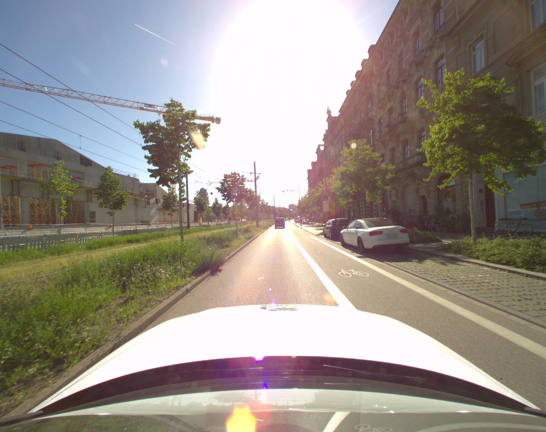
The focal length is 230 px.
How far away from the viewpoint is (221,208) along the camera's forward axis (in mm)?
47767

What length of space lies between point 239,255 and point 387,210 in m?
16.9

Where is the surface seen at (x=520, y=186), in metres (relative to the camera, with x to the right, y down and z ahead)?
(11.90, -1.37, 10.76)

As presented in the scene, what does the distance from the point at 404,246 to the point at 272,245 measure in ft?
22.0

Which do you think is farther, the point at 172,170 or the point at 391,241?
the point at 391,241

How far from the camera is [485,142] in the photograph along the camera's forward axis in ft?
23.9

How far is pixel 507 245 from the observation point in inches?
243

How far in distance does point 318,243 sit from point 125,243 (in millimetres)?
13778

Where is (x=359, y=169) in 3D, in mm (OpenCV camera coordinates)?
(6061, -3231, 15898)

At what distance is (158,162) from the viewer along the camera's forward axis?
271 inches

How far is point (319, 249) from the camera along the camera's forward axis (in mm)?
11201

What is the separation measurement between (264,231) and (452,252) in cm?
2122

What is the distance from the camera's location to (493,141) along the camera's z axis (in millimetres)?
6583

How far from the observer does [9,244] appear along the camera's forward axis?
1185 centimetres

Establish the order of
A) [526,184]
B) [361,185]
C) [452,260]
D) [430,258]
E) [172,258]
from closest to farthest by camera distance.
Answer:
[172,258] → [452,260] → [430,258] → [526,184] → [361,185]

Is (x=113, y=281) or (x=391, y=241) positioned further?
(x=391, y=241)

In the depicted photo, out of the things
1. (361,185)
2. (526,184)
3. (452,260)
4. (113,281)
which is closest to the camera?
(113,281)

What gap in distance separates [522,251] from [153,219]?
57.5 metres

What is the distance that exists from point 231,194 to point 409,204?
15.6 metres

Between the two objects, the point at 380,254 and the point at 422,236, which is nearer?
the point at 380,254

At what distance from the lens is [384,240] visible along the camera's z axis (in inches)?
349

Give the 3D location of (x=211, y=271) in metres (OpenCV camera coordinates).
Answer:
(-1.75, 1.59, 6.53)

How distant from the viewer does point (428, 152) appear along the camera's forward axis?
27.3 ft
